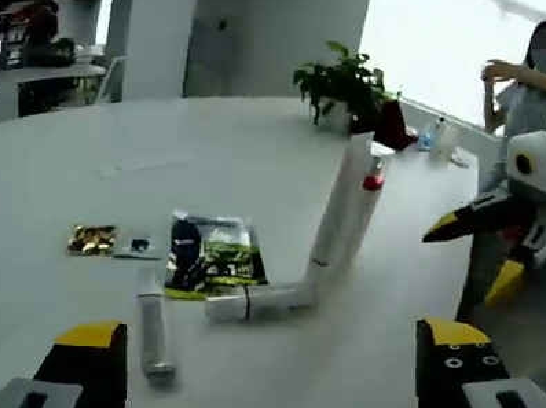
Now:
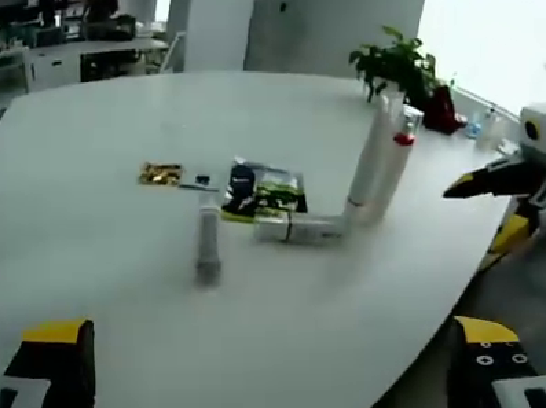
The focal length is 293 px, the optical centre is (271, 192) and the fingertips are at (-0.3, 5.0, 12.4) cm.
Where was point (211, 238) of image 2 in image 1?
[157, 336]
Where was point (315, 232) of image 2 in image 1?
[279, 307]
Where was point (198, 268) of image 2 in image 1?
[147, 375]
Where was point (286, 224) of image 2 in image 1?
[244, 301]
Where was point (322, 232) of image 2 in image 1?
[287, 306]
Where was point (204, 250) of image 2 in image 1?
[150, 353]
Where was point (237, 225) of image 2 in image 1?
[185, 305]
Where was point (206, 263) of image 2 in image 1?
[156, 370]
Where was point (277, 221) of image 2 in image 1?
[232, 299]
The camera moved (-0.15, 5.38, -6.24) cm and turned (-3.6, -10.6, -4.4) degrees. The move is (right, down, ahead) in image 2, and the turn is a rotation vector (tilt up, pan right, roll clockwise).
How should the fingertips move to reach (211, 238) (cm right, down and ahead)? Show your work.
In image 1: (157, 336)
Lens distortion: too large to triangulate
Estimated depth ≈ 29.5 cm
Right of the camera ≈ -6.2 cm
Down from the camera ≈ 4.8 cm
From the fingertips = (right, down, depth) - fingertips = (-6.2, 4.8, 29.5) - (-0.3, 5.0, 12.4) = (-5.9, -0.2, 17.1) cm
If I closed now, would that point be between the fingertips? no
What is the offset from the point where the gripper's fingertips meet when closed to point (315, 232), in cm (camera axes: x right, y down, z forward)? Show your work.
In image 1: (279, 307)
Lens distortion: too large to triangulate
Estimated depth ≈ 34.4 cm
Right of the camera ≈ 5.3 cm
Down from the camera ≈ 4.8 cm
From the fingertips = (right, down, depth) - fingertips = (5.3, 4.8, 34.4) - (-0.3, 5.0, 12.4) = (5.6, -0.2, 22.0) cm
If I closed now, would that point be between the fingertips? no
